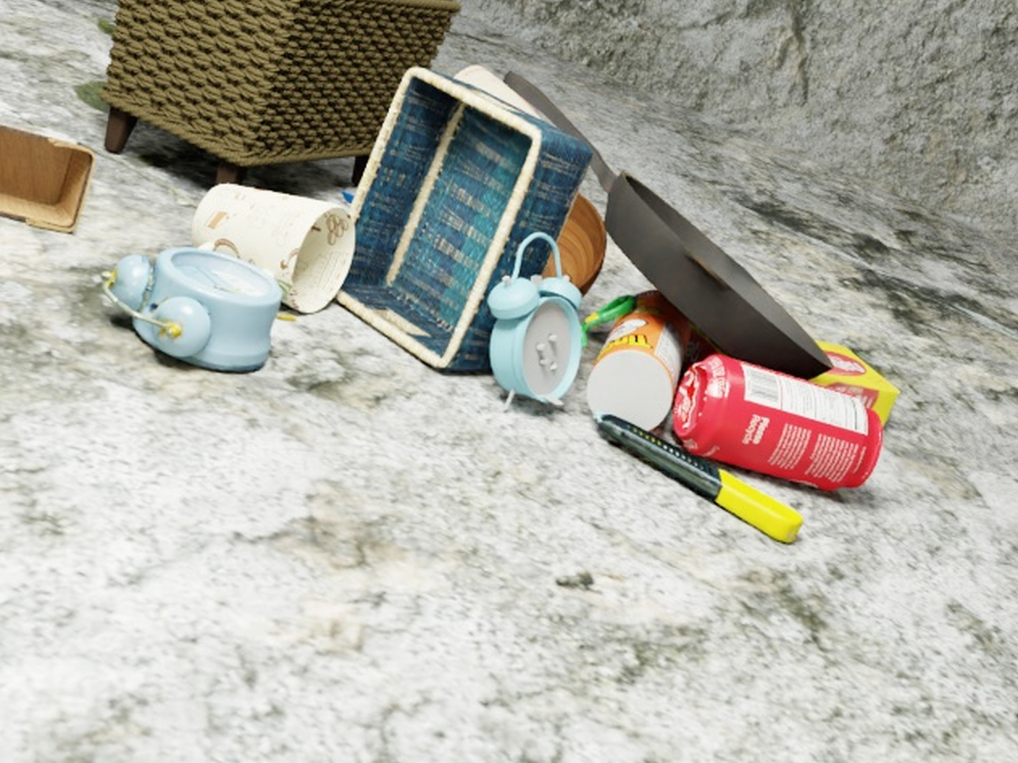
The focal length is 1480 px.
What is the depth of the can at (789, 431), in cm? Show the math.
Edge pixels: (673, 395), (879, 456)
True span across the view ≈ 15.8 cm
Span in pixels = √((879 - 673)² + (456 - 395)²) = 215 px
Depth = focal length × true span / span in pixels = 1480 × 15.8 / 215 = 108.8 cm
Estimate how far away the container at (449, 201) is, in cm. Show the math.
Edge pixels: (506, 103), (395, 341)
True span across the view ≈ 19.4 cm
Span in pixels = √((506 - 395)² + (341 - 103)²) = 263 px
Depth = focal length × true span / span in pixels = 1480 × 19.4 / 263 = 109.2 cm
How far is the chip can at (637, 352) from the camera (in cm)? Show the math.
Edge pixels: (646, 291), (646, 430)
True span across the view ≈ 10.9 cm
Span in pixels = 430 - 291 = 139 px
Depth = focal length × true span / span in pixels = 1480 × 10.9 / 139 = 116.1 cm
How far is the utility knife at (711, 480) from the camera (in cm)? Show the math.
Edge pixels: (598, 417), (799, 533)
True span across the view ≈ 15.9 cm
Span in pixels = √((799 - 598)² + (533 - 417)²) = 232 px
Depth = focal length × true span / span in pixels = 1480 × 15.9 / 232 = 101.4 cm
